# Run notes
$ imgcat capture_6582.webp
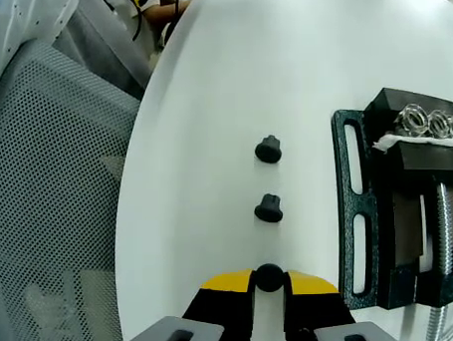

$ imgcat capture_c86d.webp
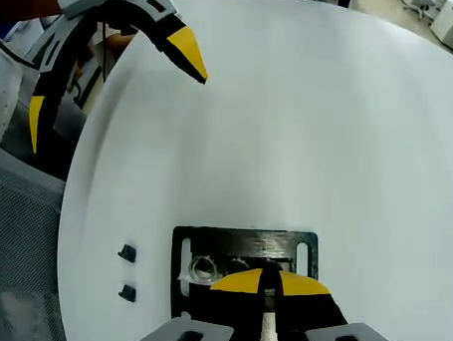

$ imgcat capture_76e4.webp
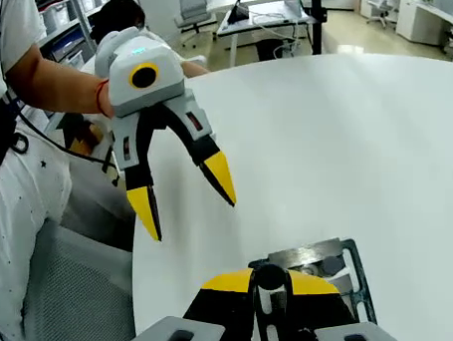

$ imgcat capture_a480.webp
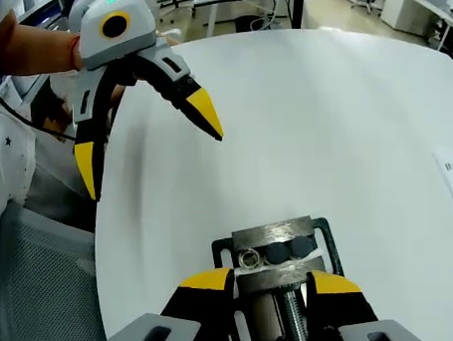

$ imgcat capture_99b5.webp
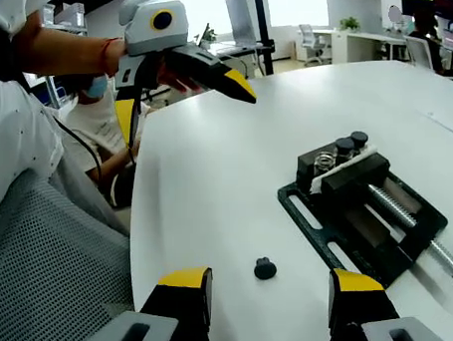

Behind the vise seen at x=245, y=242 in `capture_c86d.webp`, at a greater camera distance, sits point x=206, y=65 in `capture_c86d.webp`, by 5 inches.
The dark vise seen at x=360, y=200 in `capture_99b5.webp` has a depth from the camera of 7 inches.
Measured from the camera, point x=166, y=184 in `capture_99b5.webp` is 12 inches away.
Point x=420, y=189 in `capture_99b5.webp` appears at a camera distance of 7 inches.
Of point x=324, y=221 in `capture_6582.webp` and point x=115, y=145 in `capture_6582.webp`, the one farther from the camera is point x=115, y=145 in `capture_6582.webp`.
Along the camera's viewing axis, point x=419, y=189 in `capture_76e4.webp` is 9 inches out.
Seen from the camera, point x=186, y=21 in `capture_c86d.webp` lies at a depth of 13 inches.
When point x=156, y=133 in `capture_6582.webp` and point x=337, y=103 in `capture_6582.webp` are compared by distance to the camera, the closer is point x=337, y=103 in `capture_6582.webp`.
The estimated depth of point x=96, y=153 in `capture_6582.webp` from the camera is 7 inches.
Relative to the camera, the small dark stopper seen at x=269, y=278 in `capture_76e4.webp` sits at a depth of 5 inches.
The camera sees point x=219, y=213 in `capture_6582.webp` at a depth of 6 inches.
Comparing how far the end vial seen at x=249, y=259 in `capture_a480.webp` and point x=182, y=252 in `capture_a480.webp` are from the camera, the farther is point x=182, y=252 in `capture_a480.webp`.
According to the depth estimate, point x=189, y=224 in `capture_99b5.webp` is 9 inches from the camera.
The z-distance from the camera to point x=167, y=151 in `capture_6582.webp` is 7 inches.
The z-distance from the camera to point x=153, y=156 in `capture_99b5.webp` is 15 inches.
